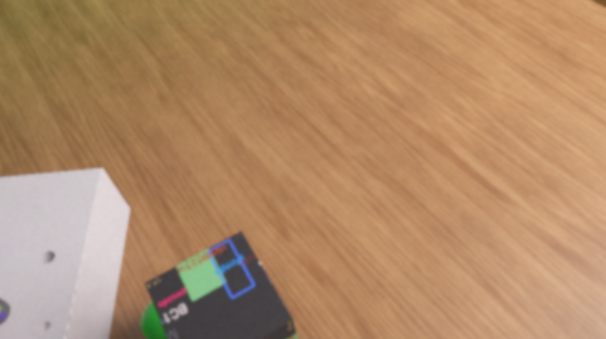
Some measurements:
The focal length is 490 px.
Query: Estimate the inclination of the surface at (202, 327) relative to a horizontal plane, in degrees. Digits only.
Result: 0
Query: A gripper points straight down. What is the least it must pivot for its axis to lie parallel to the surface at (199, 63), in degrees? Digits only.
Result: 90
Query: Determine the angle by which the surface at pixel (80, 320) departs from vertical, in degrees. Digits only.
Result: 0
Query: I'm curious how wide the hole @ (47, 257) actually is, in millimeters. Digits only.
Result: 12
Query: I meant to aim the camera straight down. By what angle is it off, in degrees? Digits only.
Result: 35
